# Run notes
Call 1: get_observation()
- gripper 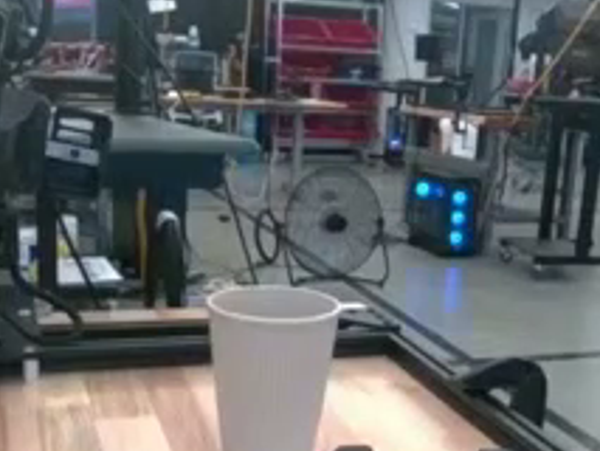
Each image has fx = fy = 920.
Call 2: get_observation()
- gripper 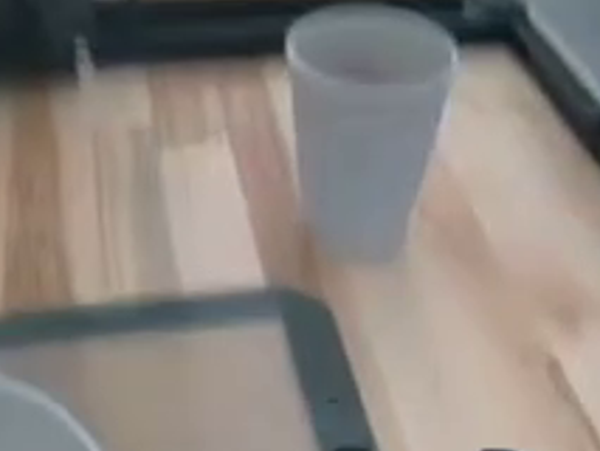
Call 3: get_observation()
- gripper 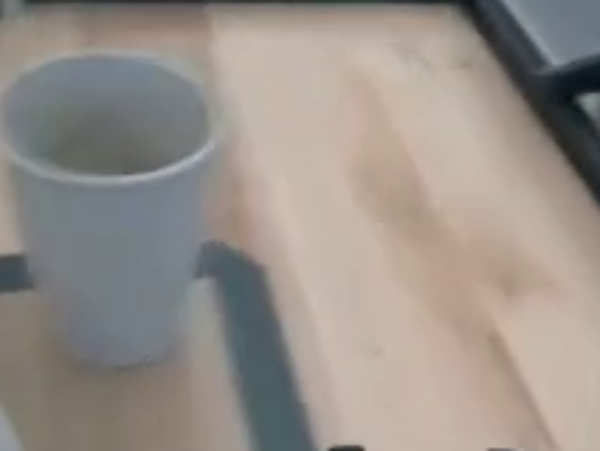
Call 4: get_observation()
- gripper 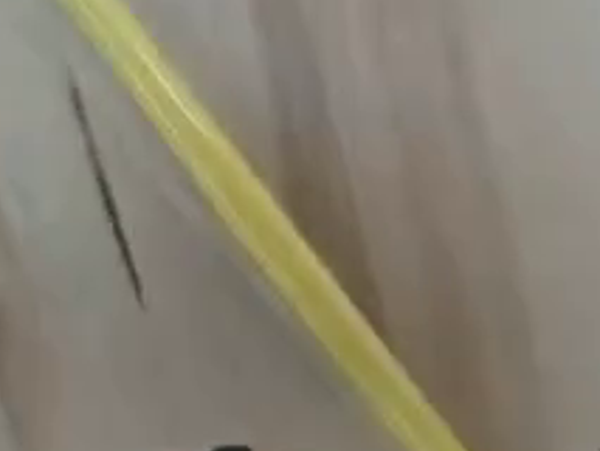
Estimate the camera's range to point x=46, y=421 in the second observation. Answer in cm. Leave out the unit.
31
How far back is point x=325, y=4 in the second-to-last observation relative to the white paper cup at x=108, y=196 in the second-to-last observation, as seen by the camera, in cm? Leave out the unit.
34
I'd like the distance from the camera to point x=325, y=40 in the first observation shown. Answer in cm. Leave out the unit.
548
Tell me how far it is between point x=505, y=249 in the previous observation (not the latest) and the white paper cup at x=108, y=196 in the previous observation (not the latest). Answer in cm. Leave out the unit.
23
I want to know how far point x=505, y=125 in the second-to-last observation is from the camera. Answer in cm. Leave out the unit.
56
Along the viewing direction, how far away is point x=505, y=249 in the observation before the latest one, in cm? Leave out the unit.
47
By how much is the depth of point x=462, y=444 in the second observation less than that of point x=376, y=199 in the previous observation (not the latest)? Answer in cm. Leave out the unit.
10
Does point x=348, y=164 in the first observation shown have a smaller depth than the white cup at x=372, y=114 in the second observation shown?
no
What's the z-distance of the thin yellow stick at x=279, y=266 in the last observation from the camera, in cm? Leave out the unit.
12
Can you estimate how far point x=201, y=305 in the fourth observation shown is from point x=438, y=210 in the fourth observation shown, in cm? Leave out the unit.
3
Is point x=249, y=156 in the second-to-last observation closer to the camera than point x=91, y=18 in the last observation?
no
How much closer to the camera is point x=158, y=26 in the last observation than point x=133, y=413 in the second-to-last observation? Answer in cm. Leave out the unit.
24
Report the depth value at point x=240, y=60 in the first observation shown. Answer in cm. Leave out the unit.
513
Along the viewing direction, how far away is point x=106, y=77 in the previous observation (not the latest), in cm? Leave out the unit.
36
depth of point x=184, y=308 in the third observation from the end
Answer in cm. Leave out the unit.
46
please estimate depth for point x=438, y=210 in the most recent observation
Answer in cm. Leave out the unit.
13
